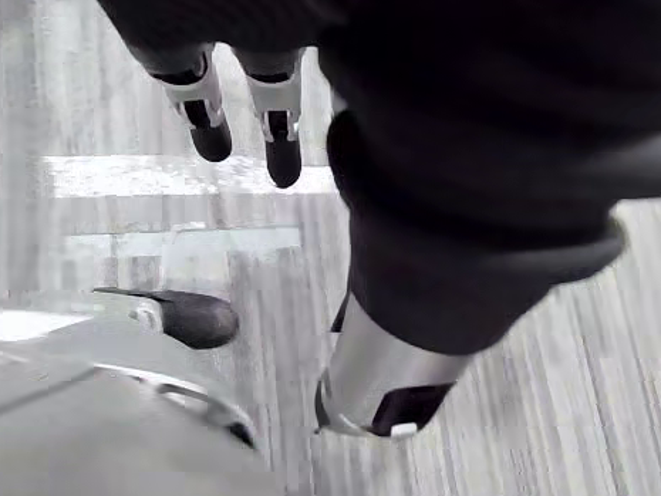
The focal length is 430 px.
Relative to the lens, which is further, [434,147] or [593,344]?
[593,344]

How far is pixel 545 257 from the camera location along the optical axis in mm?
68

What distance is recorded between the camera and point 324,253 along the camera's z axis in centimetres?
62.9

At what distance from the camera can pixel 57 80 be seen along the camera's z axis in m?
0.575

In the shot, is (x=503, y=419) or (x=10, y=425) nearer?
(x=10, y=425)

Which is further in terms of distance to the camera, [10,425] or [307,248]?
[307,248]

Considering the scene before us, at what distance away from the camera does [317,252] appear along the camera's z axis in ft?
2.052

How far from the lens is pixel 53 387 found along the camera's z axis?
0.484 feet

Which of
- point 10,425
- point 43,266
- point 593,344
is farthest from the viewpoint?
point 593,344

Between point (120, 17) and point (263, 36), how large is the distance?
34 mm

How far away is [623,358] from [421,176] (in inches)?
33.89

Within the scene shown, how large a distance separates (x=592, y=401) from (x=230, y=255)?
2.055 ft

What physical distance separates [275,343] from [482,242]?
1.813ft

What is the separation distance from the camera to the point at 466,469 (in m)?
0.637

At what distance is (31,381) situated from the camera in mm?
148

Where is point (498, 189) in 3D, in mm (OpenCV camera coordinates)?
(24, -8, 62)

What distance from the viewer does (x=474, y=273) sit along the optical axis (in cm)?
6.9

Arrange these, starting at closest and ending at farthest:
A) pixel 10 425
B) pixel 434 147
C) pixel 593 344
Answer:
pixel 434 147, pixel 10 425, pixel 593 344

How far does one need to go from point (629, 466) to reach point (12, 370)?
88.0 centimetres

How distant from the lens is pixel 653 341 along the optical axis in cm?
76.8

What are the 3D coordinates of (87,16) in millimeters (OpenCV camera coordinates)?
(-338, -322, 600)

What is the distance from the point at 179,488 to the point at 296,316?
0.475 meters

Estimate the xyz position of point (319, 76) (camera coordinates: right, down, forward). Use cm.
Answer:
(-1.5, -25.2, 63.1)
